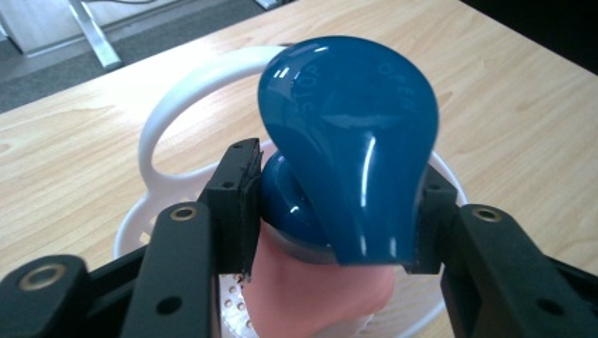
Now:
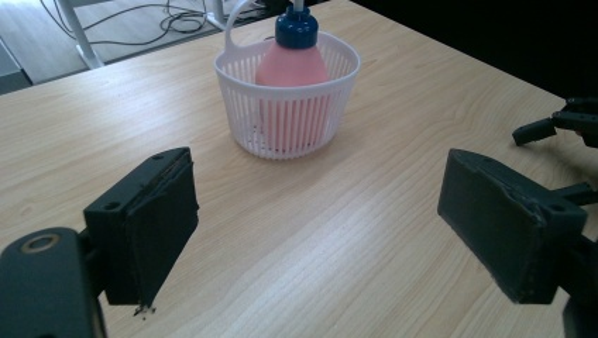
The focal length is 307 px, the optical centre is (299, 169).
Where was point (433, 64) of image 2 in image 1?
[547, 100]
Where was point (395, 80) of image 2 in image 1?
[486, 141]
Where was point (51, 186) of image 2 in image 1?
out of view
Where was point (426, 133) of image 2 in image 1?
hidden
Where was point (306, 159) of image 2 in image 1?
out of view
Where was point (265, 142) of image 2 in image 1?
out of view
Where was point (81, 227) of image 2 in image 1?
out of view
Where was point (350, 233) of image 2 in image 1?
out of view
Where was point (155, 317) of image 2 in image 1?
out of view
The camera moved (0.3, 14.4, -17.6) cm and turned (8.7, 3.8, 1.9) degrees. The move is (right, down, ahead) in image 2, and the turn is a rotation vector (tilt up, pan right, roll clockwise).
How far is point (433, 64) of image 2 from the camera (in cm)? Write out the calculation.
Same point in image 1: (547, 100)
Lens distortion: small
Without the rotation = (547, 100) rotated by (-8.7, -3.8, -1.9) degrees = (508, 143)
Shift in y = 143 - 64 = 79 px
Pixels from centre = 143 - 169 = -26 px
Depth = (focal length * move down - pixels from centre * move ahead) / shift = (307 * 14.4 - (-26) * (-17.6)) / 79 = (4420.8 - 457.6) / 79 = 3963.2 / 79 = 50.2 cm
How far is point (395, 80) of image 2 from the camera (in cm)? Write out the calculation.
Same point in image 1: (486, 141)
Lens distortion: small
Without the rotation = (486, 141) rotated by (-8.7, -3.8, -1.9) degrees = (458, 182)
Shift in y = 182 - 80 = 102 px
Pixels from centre = 182 - 169 = 13 px
Depth = (focal length * move down - pixels from centre * move ahead) / shift = (307 * 14.4 - 13 * (-17.6)) / 102 = (4420.8 - (-228.8)) / 102 = 4649.6 / 102 = 45.6 cm
